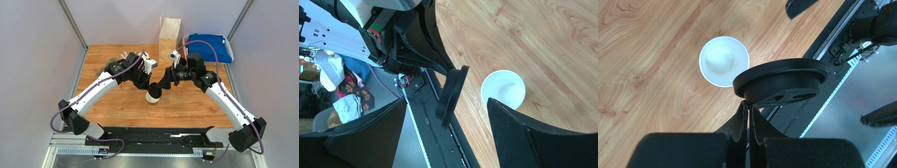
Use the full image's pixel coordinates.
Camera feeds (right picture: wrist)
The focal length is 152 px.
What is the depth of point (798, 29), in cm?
39.4
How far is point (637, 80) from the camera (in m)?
0.311
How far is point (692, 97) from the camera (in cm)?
35.1
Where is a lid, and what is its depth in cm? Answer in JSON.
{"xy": [780, 82], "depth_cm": 11.5}
